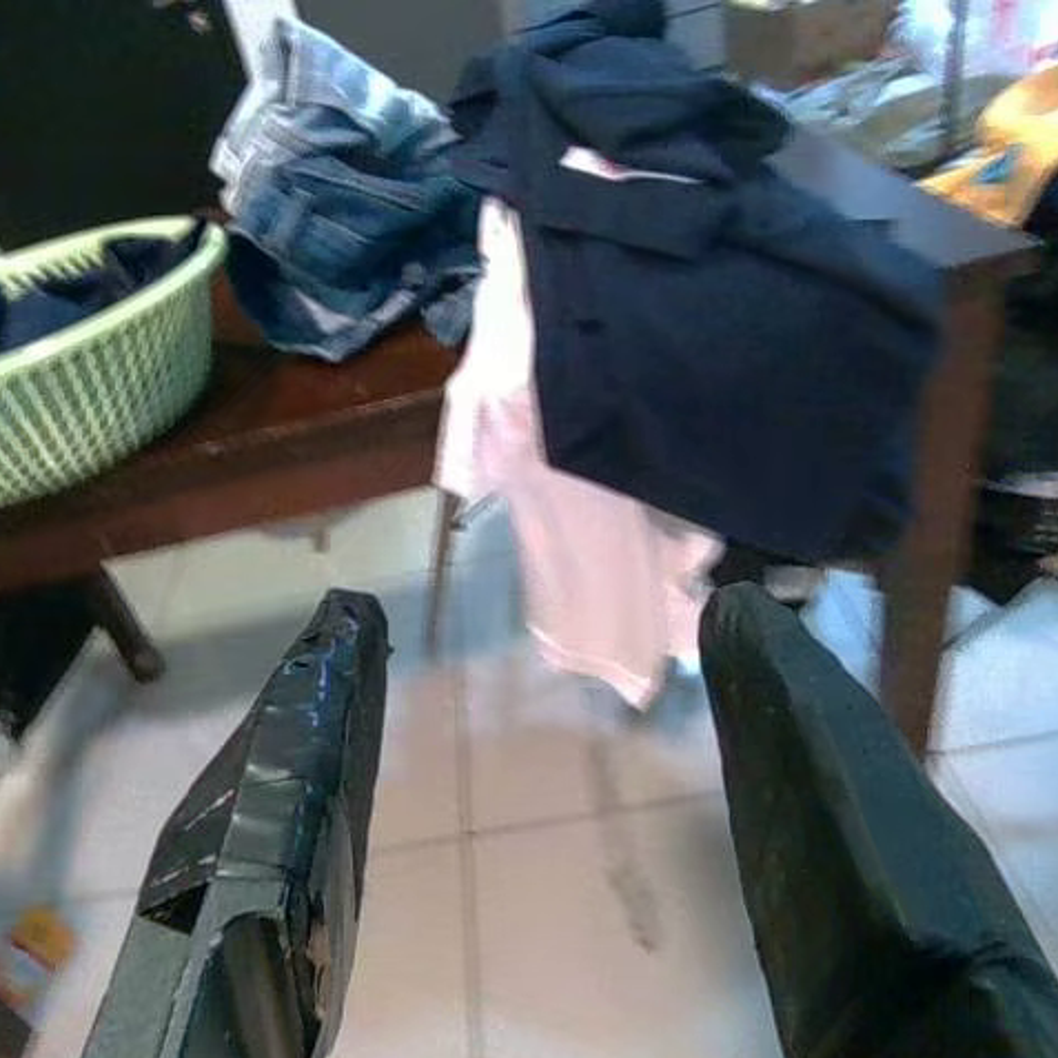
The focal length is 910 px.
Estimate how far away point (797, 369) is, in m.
0.474
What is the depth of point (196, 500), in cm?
58.5
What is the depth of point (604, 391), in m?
0.491
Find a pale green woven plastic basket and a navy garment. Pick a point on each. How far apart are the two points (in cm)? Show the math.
Pale green woven plastic basket: at (5, 431), depth ≈ 51.5 cm
Navy garment: at (739, 338), depth ≈ 47.3 cm
Difference across the image ≈ 40.6 cm
Depth difference = 51.5 − 47.3 = 4.2 cm
Distance = √(difference across the image² + depth difference²) = √(40.6² + 4.2²) = 40.8 cm
